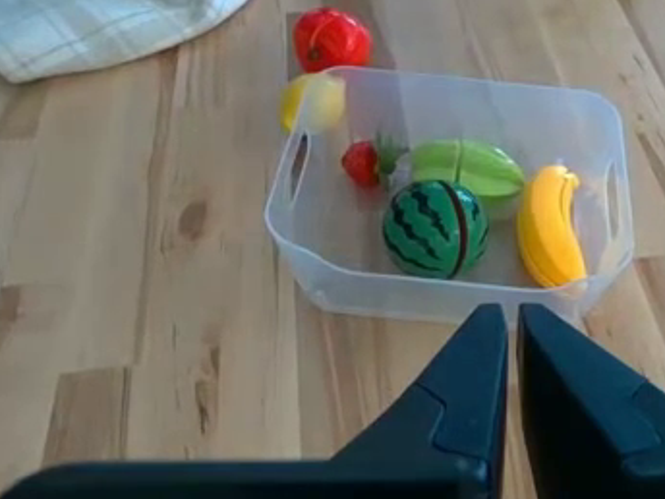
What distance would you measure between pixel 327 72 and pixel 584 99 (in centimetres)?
17.1

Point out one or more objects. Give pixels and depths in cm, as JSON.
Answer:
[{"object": "yellow banana", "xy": [549, 225], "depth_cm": 37.0}, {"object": "tub", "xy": [613, 134], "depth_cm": 37.9}, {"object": "small strawberry", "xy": [364, 163], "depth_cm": 43.8}, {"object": "striped dark-green watermelon", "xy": [435, 229], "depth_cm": 37.7}]

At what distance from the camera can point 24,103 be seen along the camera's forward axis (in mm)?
531

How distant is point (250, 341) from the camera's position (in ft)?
1.29

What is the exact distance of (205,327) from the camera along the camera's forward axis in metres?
0.40

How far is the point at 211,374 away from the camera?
38.3 cm

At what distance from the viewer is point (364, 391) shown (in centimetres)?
36.7

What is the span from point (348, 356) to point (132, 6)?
14.38 inches

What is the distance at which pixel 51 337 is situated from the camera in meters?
0.41

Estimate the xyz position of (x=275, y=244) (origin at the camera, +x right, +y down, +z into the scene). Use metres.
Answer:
(-0.035, -0.004, 0.433)

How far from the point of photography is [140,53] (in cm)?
54.7

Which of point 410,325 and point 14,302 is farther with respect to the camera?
point 14,302

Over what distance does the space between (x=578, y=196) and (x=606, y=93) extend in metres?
0.14

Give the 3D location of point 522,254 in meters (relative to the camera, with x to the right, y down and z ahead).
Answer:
(0.121, 0.003, 0.386)

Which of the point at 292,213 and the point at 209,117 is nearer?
the point at 292,213

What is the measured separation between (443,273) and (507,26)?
0.967 feet

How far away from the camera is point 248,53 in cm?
55.3

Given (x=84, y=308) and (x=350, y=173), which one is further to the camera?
(x=350, y=173)
